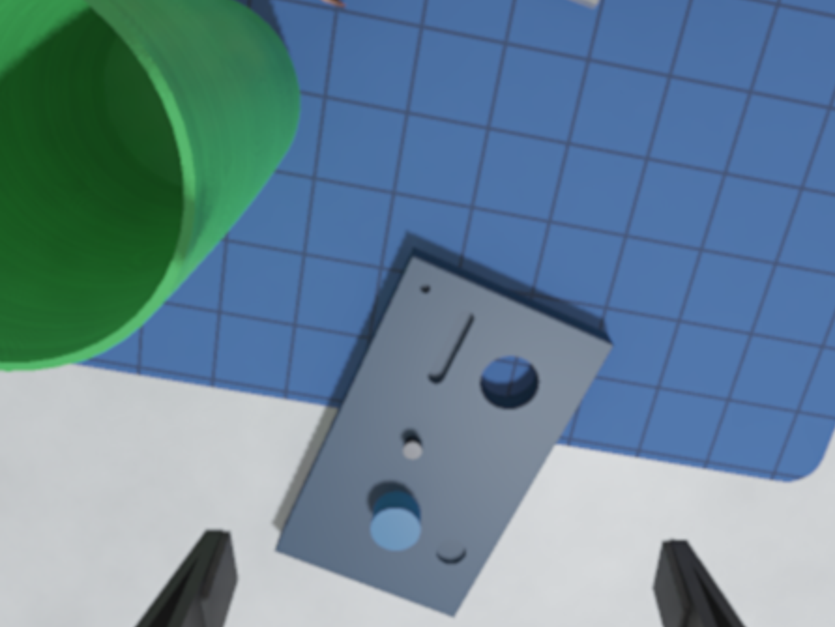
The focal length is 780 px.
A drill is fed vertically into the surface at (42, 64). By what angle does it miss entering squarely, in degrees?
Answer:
87°
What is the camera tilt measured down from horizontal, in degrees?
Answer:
69°
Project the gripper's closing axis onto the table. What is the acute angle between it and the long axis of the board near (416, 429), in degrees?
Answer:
66°
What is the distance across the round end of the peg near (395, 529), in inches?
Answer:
1 inch
